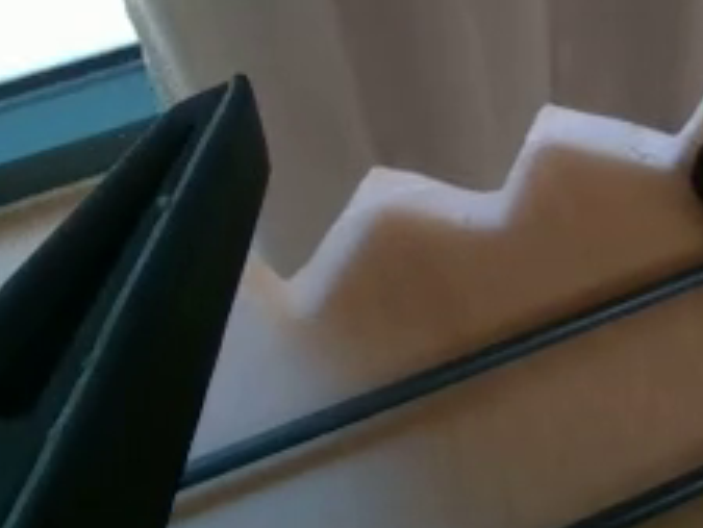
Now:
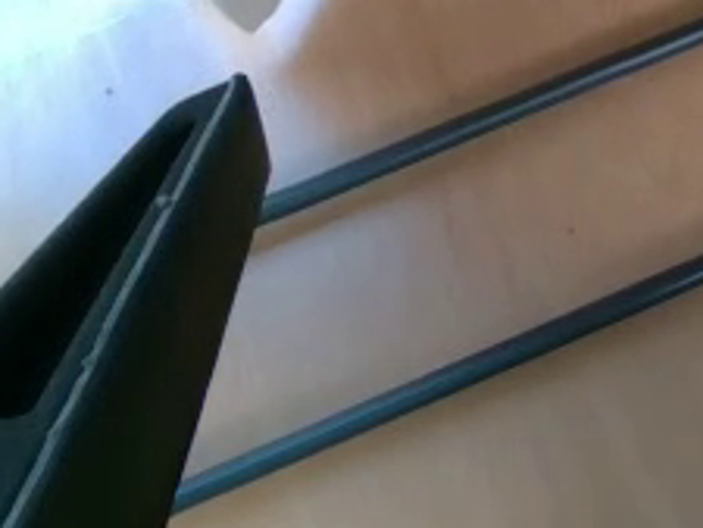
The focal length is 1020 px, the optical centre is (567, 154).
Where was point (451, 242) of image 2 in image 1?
[451, 469]
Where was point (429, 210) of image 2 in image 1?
[432, 441]
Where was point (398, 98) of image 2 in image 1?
[408, 343]
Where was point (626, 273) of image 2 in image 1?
[610, 498]
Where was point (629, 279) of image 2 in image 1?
[613, 504]
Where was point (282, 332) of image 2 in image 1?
out of view
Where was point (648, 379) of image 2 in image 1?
out of view
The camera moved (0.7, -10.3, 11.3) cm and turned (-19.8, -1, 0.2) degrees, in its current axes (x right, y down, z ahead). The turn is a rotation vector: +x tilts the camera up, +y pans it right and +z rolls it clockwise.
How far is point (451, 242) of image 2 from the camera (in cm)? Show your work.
Same point in image 1: (451, 469)
Lens distortion: small
With the camera's turn undone = (451, 469) rotated by (19.8, 1, -0.2) degrees = (474, 107)
Shift in y = 107 - 242 = -135 px
Pixels from centre = 107 - 154 = -47 px
Depth = (focal length * move down - pixels from centre * move ahead) / shift = (1020 * (-10.3) - (-47) * 11.3) / (-135) = (-10506 - (-531.1)) / (-135) = -9974.9 / (-135) = 73.9 cm
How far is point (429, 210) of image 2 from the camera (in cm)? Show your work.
Same point in image 1: (432, 441)
Lens distortion: small
With the camera's turn undone = (432, 441) rotated by (19.8, 1, -0.2) degrees = (455, 81)
Shift in y = 81 - 210 = -129 px
Pixels from centre = 81 - 154 = -73 px
Depth = (focal length * move down - pixels from centre * move ahead) / shift = (1020 * (-10.3) - (-73) * 11.3) / (-129) = (-10506 - (-824.9)) / (-129) = -9681.1 / (-129) = 75.0 cm
